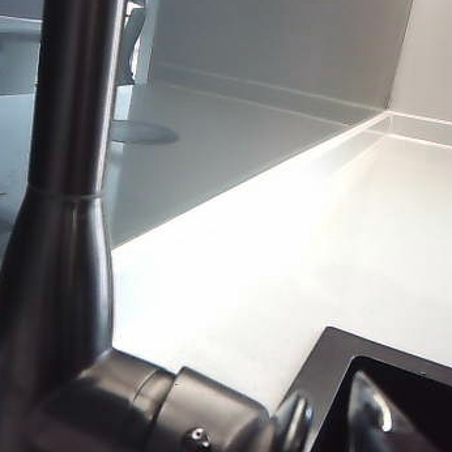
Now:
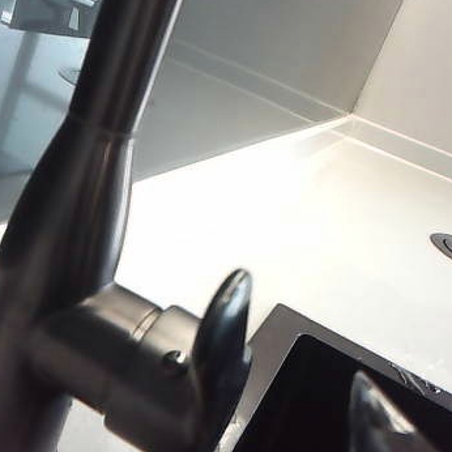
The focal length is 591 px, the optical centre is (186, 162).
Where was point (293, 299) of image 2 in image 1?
[343, 321]
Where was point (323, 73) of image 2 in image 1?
[345, 76]
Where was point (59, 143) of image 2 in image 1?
[25, 217]
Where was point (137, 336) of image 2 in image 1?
[140, 404]
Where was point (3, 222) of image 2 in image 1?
hidden
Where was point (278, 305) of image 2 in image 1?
[327, 328]
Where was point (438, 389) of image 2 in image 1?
out of view
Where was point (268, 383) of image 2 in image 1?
[322, 418]
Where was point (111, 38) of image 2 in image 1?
[54, 103]
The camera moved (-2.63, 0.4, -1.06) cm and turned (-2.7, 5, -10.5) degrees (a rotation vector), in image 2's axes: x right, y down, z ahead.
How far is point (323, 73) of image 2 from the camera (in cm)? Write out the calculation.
In image 1: (345, 76)
Lens distortion: small
Without the rotation = (345, 76) rotated by (2.7, -5, 10.5) degrees = (307, 75)
Disparity in x = 307 - 323 = -16 px
Pixels from centre = 307 - 186 = 121 px
Depth = (focal length · move right - pixels from centre · move ahead) / disparity = (591 · (-2.63) - 121 · (-1.06)) / (-16) = (-1554.33 - (-128.26)) / (-16) = -1426.07 / (-16) = 89.1 cm
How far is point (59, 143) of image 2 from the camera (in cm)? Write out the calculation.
In image 1: (25, 217)
Lens distortion: small
Without the rotation = (25, 217) rotated by (2.7, -5, 10.5) degrees = (-36, 155)
Disparity in x = -36 - 59 = -95 px
Pixels from centre = -36 - 186 = -222 px
Depth = (focal length · move right - pixels from centre · move ahead) / disparity = (591 · (-2.63) - (-222) · (-1.06)) / (-95) = (-1554.33 - 235.32) / (-95) = -1789.65 / (-95) = 18.8 cm
